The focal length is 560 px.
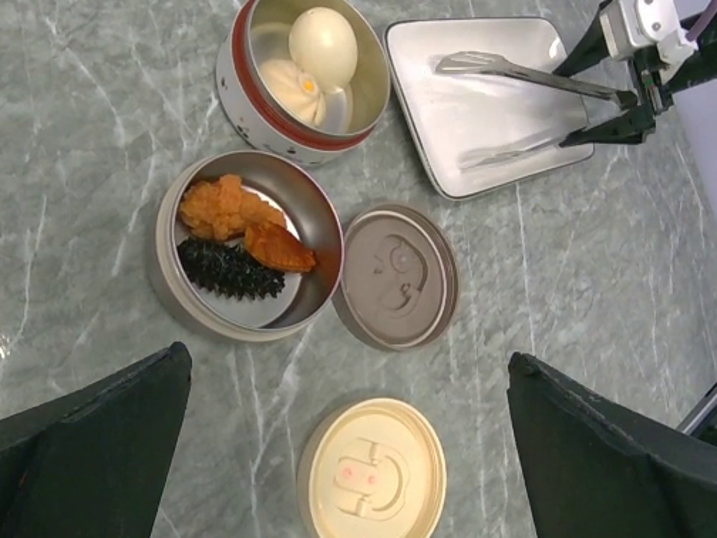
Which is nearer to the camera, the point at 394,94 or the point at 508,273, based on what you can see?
the point at 394,94

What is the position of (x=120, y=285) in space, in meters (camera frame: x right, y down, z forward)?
(-0.142, 0.010, 0.333)

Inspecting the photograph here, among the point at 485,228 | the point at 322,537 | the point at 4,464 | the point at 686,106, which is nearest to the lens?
the point at 4,464

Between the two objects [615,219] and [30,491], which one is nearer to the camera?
[30,491]

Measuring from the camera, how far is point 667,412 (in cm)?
63.1

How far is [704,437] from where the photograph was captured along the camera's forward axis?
2.120ft

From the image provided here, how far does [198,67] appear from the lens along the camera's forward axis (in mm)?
390

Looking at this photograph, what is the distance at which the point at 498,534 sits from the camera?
1.492 feet

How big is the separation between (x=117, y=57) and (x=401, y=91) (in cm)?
20.9

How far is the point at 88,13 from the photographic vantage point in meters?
0.357

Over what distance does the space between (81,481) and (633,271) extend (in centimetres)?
66.3

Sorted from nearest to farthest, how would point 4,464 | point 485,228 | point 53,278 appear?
1. point 4,464
2. point 53,278
3. point 485,228

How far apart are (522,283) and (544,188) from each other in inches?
4.53

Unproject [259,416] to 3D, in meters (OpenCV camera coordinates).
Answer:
(-0.065, 0.097, 0.363)

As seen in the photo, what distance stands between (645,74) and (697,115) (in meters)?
0.453

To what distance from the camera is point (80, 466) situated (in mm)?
94

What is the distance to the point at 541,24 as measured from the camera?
0.583 meters

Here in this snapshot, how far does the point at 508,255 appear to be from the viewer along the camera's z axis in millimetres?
528

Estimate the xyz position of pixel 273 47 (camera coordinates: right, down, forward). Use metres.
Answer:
(-0.060, -0.156, 0.401)

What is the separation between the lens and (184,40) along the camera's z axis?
388 mm

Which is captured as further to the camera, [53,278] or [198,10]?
[198,10]

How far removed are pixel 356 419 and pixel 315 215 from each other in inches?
5.71

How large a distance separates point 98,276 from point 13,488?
27.3 cm
